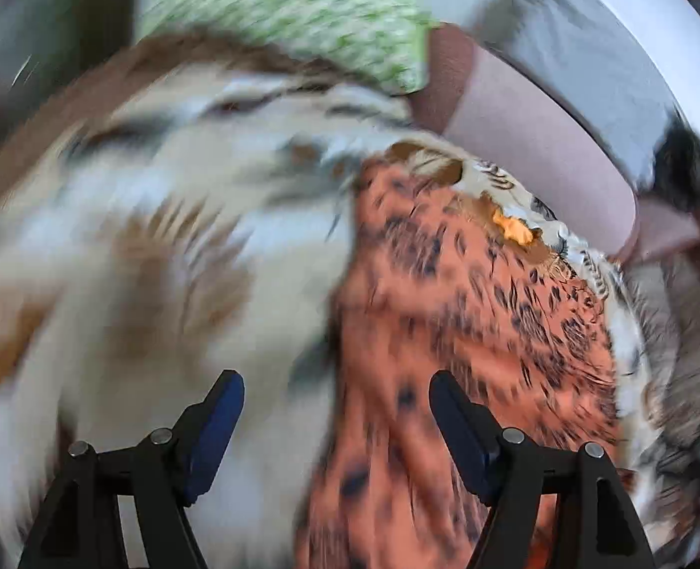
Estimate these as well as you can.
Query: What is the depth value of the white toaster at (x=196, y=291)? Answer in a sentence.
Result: I don't see any white toaster in this image.
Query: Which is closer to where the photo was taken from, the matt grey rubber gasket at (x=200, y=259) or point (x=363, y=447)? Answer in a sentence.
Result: I don't see any matt grey rubber gasket in this image.
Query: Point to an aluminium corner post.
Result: I'd need a view that shows the aluminium corner post, and this one doesn't.
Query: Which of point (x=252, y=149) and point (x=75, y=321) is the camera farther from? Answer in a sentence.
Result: My answer is point (x=252, y=149).
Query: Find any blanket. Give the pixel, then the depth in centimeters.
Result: (x=161, y=250), 19.4 cm
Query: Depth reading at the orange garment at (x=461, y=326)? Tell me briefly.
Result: 25.2 cm from the camera.
